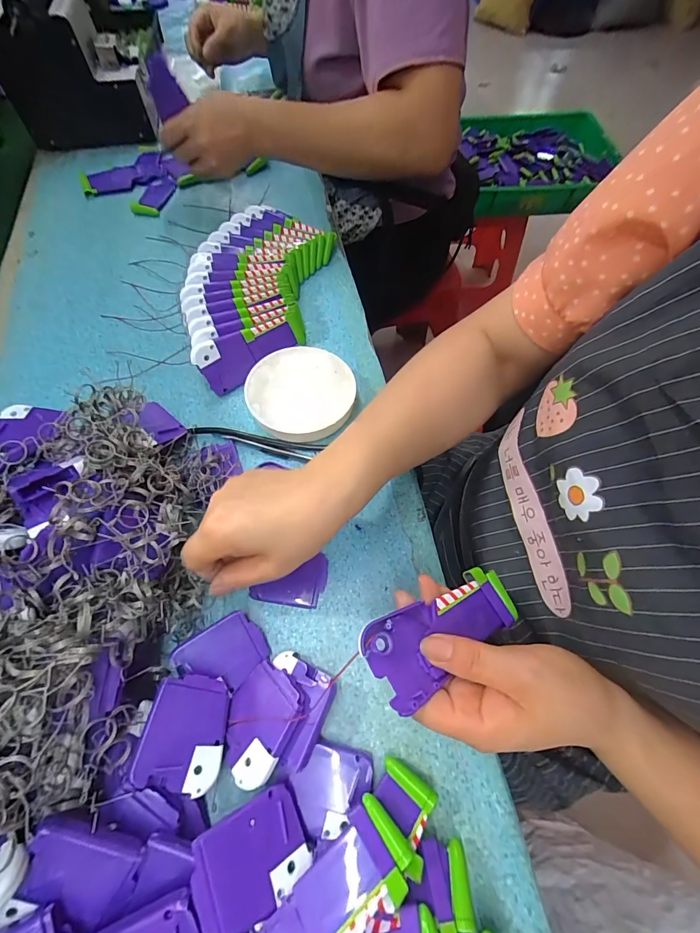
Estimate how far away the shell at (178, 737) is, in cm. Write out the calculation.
Edges: (192, 675), (170, 794)
Actual size ≈ 7.8 cm
Apparent size = sqrt((192 - 170)^2 + (794 - 675)^2) = 121 px
Focal length ≈ 390 px
Depth = focal length * actual size / apparent size = 390 * 7.8 / 121 = 25.1 cm
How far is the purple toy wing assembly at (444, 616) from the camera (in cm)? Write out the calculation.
Edges: (375, 678), (510, 599)
Actual size ≈ 10.3 cm
Apparent size = sqrt((510 - 375)^2 + (678 - 599)^2) = 156 px
Depth = focal length * actual size / apparent size = 390 * 10.3 / 156 = 25.8 cm
